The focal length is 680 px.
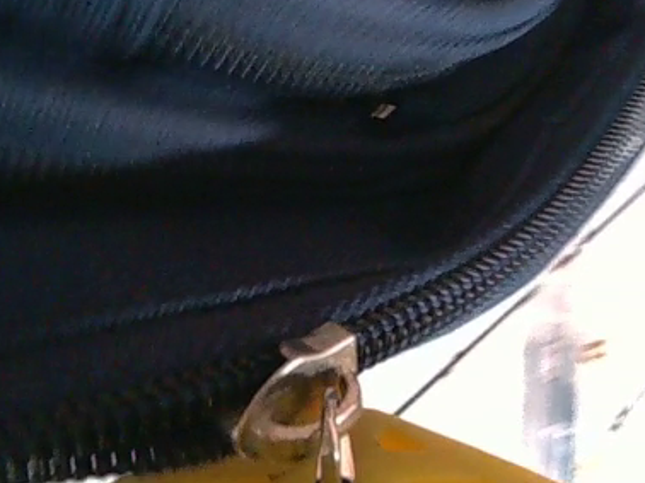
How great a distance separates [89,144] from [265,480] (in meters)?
0.054

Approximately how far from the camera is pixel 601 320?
32.0 cm

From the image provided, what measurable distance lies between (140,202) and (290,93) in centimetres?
3.4

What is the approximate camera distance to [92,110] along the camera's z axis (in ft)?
0.320

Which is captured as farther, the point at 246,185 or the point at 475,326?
the point at 475,326

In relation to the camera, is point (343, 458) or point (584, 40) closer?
point (343, 458)

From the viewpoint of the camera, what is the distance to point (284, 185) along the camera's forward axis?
11.9cm

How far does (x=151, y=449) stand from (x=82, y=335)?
1.5 cm

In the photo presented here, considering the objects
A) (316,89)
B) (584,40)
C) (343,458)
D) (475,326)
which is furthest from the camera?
(475,326)

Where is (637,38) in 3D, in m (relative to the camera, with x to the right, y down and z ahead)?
(0.068, -0.044, 0.143)

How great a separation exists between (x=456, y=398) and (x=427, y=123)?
149mm

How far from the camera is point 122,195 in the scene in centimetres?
10.2

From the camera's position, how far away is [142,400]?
76 mm

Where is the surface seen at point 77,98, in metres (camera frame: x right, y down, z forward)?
(-0.035, -0.021, 0.096)

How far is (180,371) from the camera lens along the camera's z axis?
0.078 m

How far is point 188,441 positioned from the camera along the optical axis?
7.9 centimetres

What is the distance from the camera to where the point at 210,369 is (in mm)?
79

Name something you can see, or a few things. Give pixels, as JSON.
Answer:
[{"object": "dark zipper track", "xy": [541, 244]}]
